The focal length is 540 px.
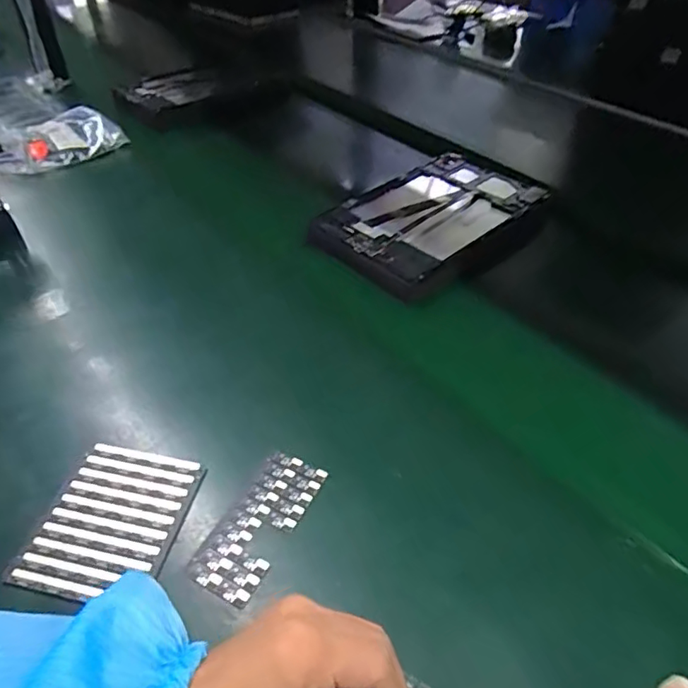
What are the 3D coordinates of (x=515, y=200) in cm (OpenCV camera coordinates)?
(19.2, -16.0, 60.0)

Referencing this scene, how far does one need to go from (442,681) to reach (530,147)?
50.22 inches

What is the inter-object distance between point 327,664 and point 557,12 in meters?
1.478

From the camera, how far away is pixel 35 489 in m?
0.363

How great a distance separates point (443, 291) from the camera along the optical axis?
50.3 centimetres

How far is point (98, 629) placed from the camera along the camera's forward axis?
240 mm

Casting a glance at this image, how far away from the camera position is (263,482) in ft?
1.195

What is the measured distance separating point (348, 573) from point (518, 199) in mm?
452

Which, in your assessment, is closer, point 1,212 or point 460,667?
point 460,667

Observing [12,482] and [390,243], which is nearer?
[12,482]

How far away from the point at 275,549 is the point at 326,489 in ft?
0.169

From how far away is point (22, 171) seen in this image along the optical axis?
2.260ft

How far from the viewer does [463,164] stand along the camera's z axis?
0.664 metres

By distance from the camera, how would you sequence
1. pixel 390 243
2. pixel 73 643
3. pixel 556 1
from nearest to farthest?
pixel 73 643
pixel 390 243
pixel 556 1

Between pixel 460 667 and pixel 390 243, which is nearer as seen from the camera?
pixel 460 667

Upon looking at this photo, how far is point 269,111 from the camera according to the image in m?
1.032

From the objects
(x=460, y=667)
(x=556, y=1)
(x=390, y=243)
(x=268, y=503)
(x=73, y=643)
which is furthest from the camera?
(x=556, y=1)

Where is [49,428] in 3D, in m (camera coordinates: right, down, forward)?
(-0.226, 0.065, 0.412)

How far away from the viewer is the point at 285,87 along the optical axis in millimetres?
1002

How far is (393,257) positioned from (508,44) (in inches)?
36.28

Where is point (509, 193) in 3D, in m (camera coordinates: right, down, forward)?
(0.191, -0.173, 0.619)

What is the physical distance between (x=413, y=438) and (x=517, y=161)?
113.5 cm

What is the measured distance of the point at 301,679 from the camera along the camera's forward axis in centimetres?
22.3
